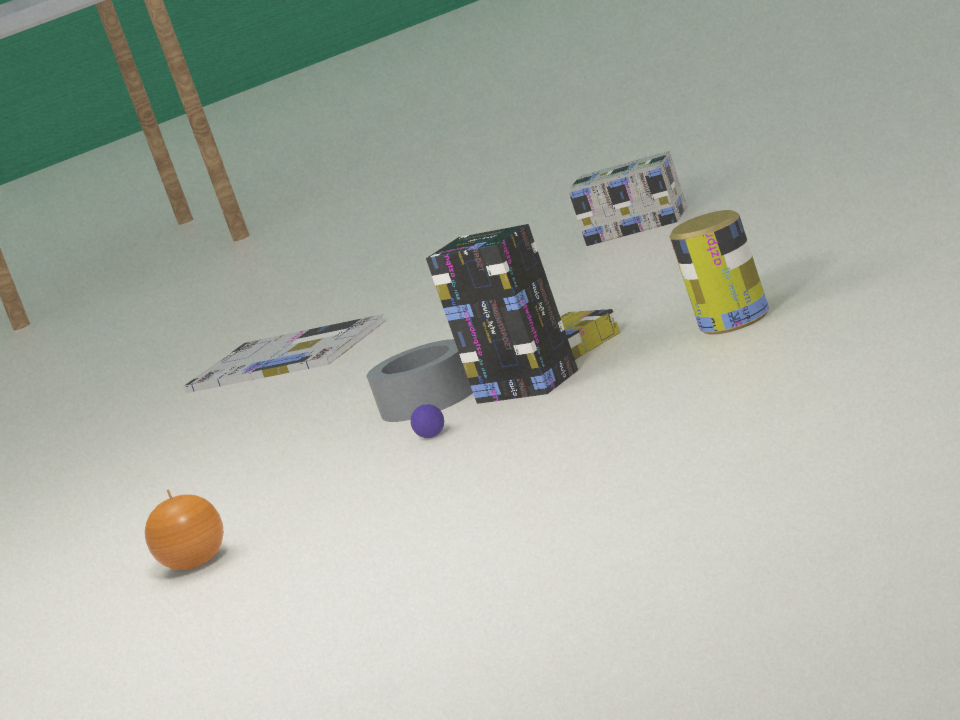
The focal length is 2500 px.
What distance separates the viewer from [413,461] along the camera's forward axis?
2468 mm

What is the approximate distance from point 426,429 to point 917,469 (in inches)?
26.46

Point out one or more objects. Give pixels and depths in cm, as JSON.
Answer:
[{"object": "book", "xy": [285, 353], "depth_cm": 307.6}]

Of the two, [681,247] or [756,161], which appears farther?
[756,161]

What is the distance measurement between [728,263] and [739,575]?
68.4 centimetres

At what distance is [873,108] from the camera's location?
335.1 cm

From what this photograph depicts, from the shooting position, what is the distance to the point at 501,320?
8.308 feet

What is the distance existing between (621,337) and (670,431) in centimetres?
38.5

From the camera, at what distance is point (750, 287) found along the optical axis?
252.4cm

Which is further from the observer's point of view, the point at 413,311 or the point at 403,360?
the point at 413,311

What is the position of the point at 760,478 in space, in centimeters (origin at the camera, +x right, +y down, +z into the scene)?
(23.2, 9.8, 207.4)

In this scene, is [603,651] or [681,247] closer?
[603,651]

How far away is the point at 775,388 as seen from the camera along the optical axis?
2.298 m

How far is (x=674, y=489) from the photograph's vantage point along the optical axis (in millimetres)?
2120

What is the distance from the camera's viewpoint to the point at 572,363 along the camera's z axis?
101.49 inches

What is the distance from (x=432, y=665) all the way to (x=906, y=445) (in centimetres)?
43.2

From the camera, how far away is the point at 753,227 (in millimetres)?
2930

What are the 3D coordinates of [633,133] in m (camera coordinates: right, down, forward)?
(0.231, -0.340, 3.765)
